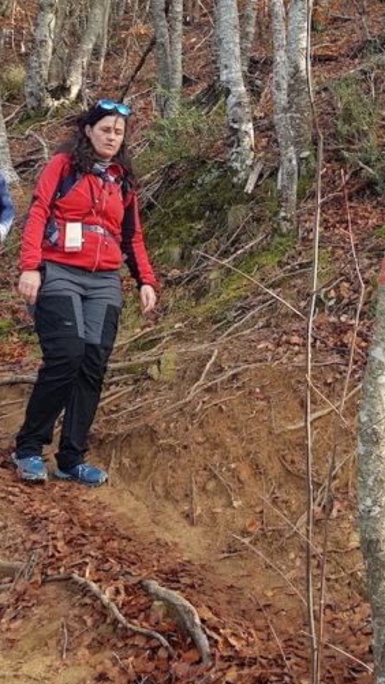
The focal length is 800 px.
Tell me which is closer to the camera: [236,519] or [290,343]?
[236,519]

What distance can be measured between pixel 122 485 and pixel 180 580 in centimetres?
115

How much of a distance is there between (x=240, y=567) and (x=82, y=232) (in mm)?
2109

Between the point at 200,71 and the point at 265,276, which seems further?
the point at 200,71

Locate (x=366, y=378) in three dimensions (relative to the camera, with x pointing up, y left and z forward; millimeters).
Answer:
(-101, -491, 2271)

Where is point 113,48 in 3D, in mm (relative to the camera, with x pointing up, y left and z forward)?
(7477, 2034, 19878)

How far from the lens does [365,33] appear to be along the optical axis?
10.1 meters

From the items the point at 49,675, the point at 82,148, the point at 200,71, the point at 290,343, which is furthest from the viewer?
the point at 200,71

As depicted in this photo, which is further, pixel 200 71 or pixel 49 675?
pixel 200 71

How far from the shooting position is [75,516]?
4.91 metres

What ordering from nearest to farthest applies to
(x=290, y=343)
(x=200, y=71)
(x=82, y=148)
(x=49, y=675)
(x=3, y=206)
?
(x=49, y=675), (x=82, y=148), (x=290, y=343), (x=3, y=206), (x=200, y=71)

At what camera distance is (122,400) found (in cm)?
612

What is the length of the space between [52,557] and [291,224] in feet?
11.6

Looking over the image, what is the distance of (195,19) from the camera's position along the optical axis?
1900 centimetres

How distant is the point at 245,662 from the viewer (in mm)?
3628

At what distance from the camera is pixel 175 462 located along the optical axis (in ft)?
17.2

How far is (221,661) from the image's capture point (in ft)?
12.0

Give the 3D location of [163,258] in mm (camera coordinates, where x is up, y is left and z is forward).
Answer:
(835, 287, 7987)

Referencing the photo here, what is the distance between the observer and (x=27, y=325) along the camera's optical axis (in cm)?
842

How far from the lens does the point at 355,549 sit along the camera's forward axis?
440 centimetres

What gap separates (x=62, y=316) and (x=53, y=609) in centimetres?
159

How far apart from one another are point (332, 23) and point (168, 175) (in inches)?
205

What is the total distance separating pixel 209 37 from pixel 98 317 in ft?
45.8
